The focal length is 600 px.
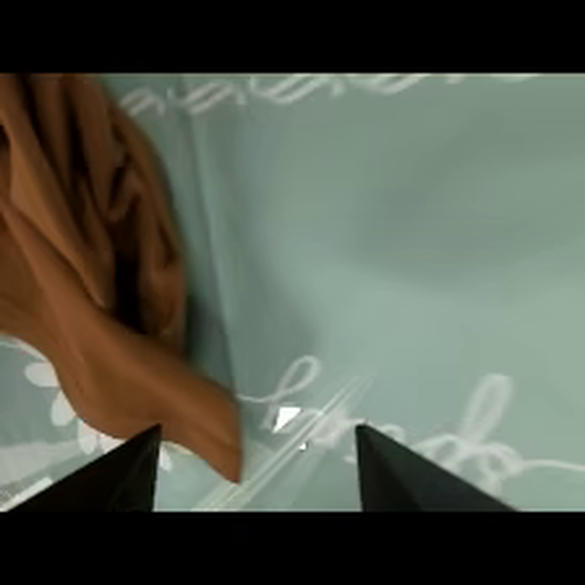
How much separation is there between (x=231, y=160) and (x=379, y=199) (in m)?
0.058

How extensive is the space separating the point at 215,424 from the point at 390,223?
107 millimetres

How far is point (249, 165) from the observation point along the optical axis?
21.5cm

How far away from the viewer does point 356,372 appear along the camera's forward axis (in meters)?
0.221

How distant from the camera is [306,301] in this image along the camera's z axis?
222 millimetres

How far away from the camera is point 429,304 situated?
0.643 ft

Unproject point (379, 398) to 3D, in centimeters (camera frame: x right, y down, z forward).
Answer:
(4.6, 2.7, 21.9)

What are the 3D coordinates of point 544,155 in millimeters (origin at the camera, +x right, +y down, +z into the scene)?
(79, -46, 163)

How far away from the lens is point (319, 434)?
24.1 cm

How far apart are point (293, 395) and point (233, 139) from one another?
101 mm

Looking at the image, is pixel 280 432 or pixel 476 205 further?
pixel 280 432

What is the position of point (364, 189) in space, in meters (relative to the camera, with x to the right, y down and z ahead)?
(0.036, -0.044, 0.195)

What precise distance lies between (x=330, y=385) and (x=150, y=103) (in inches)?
5.03

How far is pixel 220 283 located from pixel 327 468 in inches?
3.44

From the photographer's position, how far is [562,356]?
0.178 meters

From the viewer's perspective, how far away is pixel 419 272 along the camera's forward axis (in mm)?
194

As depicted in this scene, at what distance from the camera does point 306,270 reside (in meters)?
0.217

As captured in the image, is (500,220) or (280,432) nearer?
(500,220)

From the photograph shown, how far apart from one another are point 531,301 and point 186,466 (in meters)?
0.180

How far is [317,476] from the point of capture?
24.9 centimetres
